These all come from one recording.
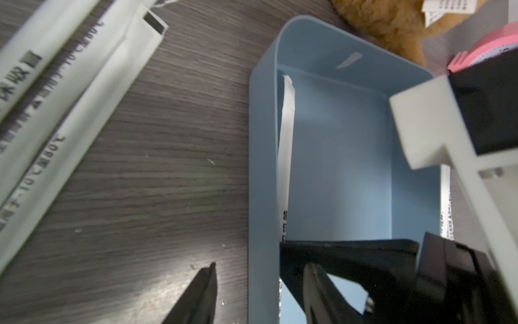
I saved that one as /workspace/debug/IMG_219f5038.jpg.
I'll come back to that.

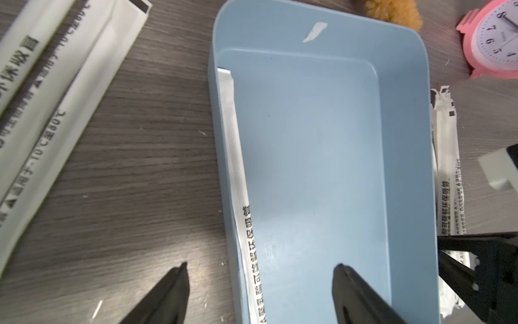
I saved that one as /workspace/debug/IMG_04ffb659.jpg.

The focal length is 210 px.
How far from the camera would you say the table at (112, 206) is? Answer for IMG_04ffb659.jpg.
0.114 m

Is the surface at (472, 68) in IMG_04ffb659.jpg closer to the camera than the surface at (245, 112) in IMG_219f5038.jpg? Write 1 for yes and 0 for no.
0

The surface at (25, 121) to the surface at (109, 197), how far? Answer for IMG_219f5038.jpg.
0.042 m

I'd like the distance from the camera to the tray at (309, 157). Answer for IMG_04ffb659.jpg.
0.167 m

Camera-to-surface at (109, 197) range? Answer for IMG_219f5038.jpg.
0.101 m

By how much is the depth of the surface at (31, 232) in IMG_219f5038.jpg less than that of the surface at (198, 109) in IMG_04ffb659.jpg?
0.047 m

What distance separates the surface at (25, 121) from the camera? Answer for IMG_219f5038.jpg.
0.083 m

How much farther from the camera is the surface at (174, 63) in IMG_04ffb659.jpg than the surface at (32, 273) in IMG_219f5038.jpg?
0.039 m

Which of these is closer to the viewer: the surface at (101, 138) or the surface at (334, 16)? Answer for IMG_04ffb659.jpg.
the surface at (101, 138)

